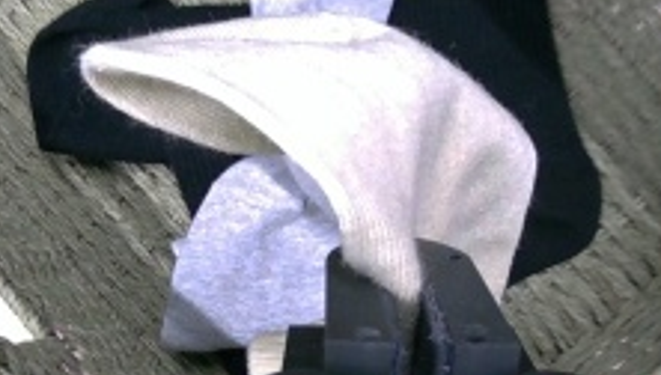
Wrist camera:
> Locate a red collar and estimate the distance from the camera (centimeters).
I don't see any red collar in this image.
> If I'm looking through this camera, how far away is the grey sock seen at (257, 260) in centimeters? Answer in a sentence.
It's 26.2 cm away.
